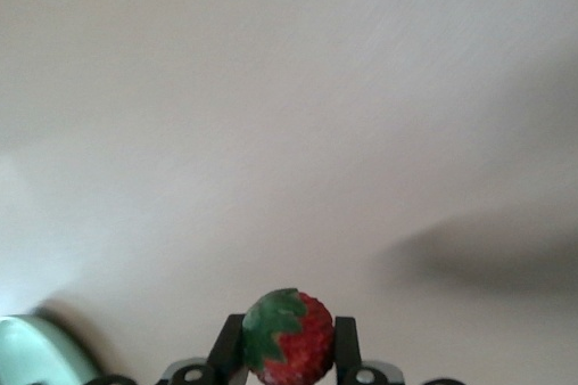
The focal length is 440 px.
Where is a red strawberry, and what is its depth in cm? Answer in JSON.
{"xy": [288, 334], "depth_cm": 13.5}
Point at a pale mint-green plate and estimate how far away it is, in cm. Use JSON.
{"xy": [30, 351], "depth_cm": 43.7}
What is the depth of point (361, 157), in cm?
20.6
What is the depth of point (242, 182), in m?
0.249
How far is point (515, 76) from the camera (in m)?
0.164
